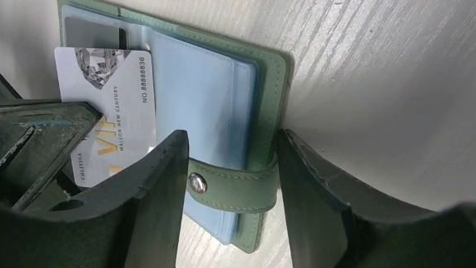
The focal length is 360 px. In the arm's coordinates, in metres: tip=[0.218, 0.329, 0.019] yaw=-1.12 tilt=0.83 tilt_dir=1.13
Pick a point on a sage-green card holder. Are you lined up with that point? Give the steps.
Sage-green card holder: at (239, 191)
Where the gripper would land if lowered straight down: (239, 132)
Offset right in the picture ≈ 0.006 m
Offset up in the picture ≈ -0.023 m
Picture right, in the arm's axes = (cos(yaw), sin(yaw)) = (cos(-1.12), sin(-1.12)) = (0.436, -0.900)
Picture up, in the arm's axes = (-sin(yaw), cos(yaw)) = (0.900, 0.436)
Move = offset right * picture right + offset up * picture up = 0.006 * (0.436, -0.900) + (-0.023) * (0.900, 0.436) = (-0.018, -0.015) m
Target = tip + move = (0.218, 0.329) + (-0.018, -0.015) = (0.200, 0.314) m
Length of the move = sqrt((-0.018)^2 + (-0.015)^2) = 0.023 m
Lined up (within 0.02 m)? 0.023 >= 0.02, so no
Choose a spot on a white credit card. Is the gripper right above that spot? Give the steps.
White credit card: at (104, 75)
Where the gripper would land if lowered straight down: (239, 132)
Offset right in the picture ≈ -0.080 m
Offset up in the picture ≈ 0.016 m
Picture right, in the arm's axes = (cos(yaw), sin(yaw)) = (cos(-1.12), sin(-1.12)) = (0.436, -0.900)
Picture up, in the arm's axes = (-sin(yaw), cos(yaw)) = (0.900, 0.436)
Move = offset right * picture right + offset up * picture up = -0.080 * (0.436, -0.900) + 0.016 * (0.900, 0.436) = (-0.020, 0.079) m
Target = tip + move = (0.218, 0.329) + (-0.020, 0.079) = (0.198, 0.408) m
Length of the move = sqrt((-0.020)^2 + 0.079^2) = 0.081 m
Lined up (within 0.02 m)? 0.081 >= 0.02, so no
